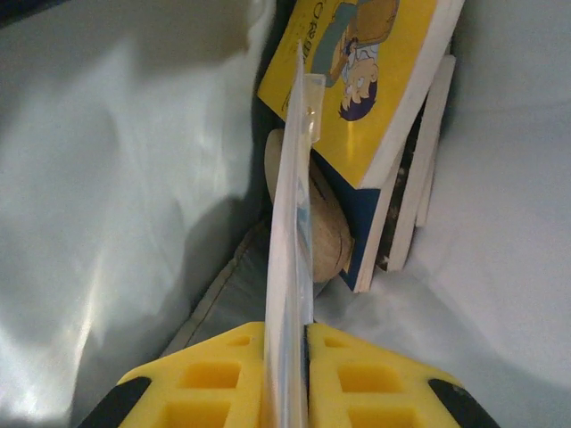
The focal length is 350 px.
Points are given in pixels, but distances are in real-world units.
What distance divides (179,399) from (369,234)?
17.3cm

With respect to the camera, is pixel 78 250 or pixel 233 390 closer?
pixel 233 390

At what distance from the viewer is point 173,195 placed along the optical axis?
0.214m

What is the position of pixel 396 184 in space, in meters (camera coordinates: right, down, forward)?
(0.064, -0.017, 0.198)

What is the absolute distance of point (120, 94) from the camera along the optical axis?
0.523ft

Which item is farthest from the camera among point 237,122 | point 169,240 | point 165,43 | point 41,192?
point 237,122

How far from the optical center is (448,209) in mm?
190

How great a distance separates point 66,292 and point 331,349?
0.126 metres

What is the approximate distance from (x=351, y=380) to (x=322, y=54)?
21.9 centimetres

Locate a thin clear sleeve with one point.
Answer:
[290,223]

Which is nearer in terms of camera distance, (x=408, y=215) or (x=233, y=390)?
(x=233, y=390)

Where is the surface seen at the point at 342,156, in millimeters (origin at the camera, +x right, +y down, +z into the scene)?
(35, -34, 208)

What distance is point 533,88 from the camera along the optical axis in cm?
14.5

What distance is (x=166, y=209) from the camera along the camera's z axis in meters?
0.209

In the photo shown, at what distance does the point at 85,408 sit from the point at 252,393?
6.02 inches

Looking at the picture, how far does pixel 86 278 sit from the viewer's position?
15.7cm

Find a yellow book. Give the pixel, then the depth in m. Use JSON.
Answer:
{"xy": [375, 81], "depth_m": 0.185}

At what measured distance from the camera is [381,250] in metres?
0.218

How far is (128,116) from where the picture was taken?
167 mm
